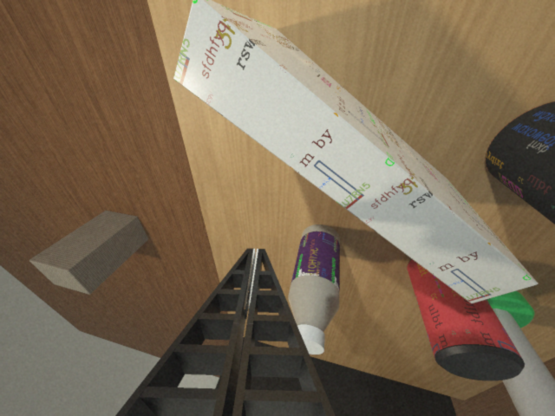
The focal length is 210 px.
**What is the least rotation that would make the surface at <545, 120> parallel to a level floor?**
90 deg

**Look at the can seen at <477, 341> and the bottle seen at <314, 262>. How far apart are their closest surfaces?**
3.8 inches

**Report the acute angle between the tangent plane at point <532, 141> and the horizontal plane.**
90 deg

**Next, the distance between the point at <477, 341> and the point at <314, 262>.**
6.2 inches

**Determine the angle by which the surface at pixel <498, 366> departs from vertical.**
90 deg

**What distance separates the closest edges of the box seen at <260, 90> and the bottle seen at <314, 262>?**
4.0 inches

